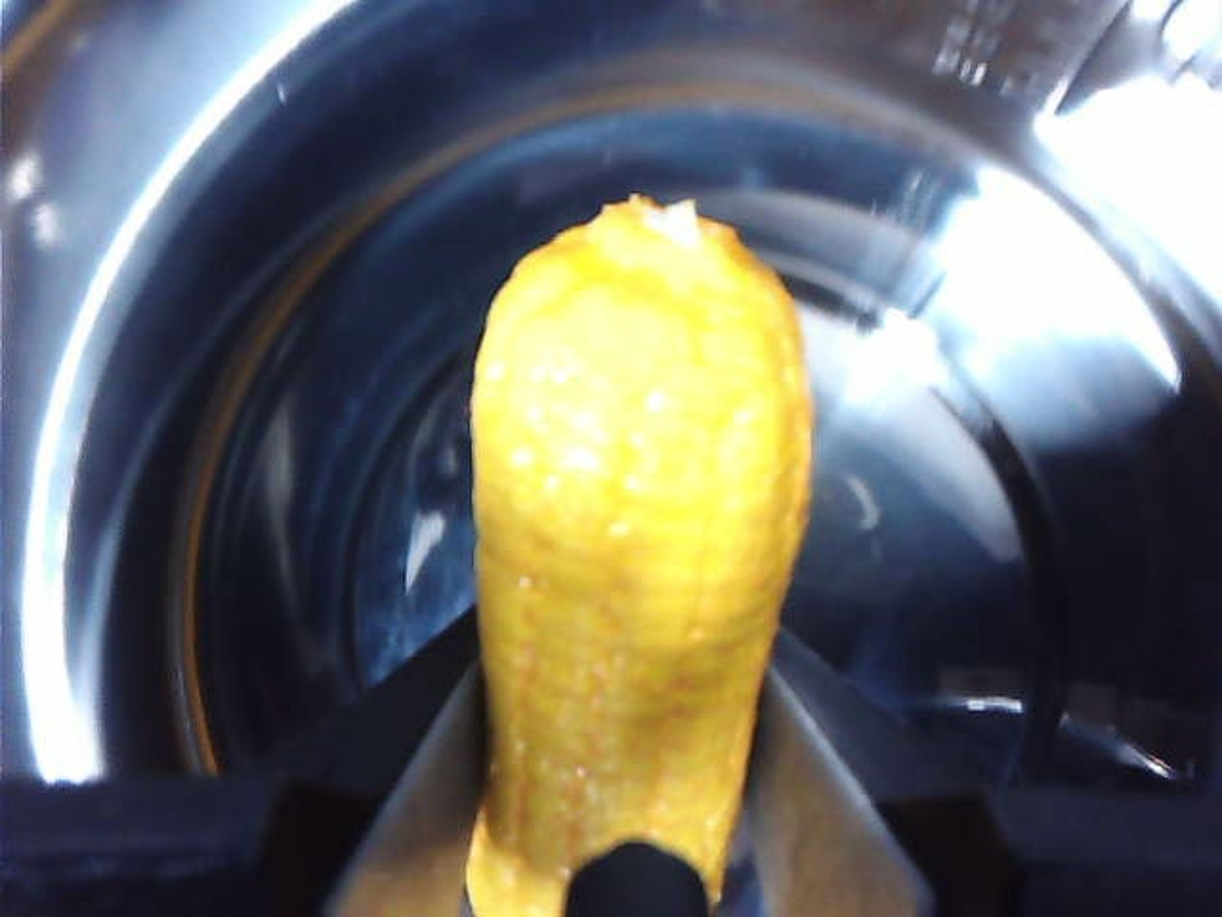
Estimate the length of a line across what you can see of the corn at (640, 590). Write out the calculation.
Real size ~ 6.8 cm
Edge pixels: (638, 837), (644, 199)
Size in pixels = sqrt((644 - 638)**2 + (837 - 199)**2) = 638 px
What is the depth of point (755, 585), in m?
0.086
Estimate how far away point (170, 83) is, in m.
0.119
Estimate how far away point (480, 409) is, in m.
0.085
